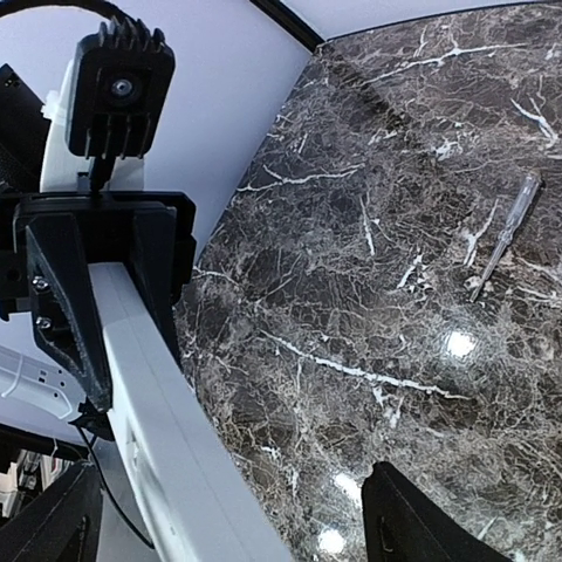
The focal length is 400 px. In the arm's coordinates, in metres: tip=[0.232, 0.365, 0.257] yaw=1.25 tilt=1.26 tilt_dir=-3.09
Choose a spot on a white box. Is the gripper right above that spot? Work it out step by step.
White box: at (162, 433)
Spot straight below the gripper: (233, 485)
Error right in the image ≈ -0.005 m
Error up in the image ≈ 0.012 m
Image right, in the arm's axes = (cos(yaw), sin(yaw)) = (cos(1.25), sin(1.25)) = (0.315, 0.949)
Image up, in the arm's axes = (-sin(yaw), cos(yaw)) = (-0.949, 0.315)
Move = error right * image right + error up * image up = -0.005 * (0.315, 0.949) + 0.012 * (-0.949, 0.315) = (-0.013, -0.001) m
Goal = tip + move = (0.232, 0.365) + (-0.013, -0.001) = (0.219, 0.364) m
Length of the move = sqrt((-0.013)^2 + (-0.001)^2) = 0.013 m
Lined up (within 0.02 m)? 0.013 < 0.02, so yes
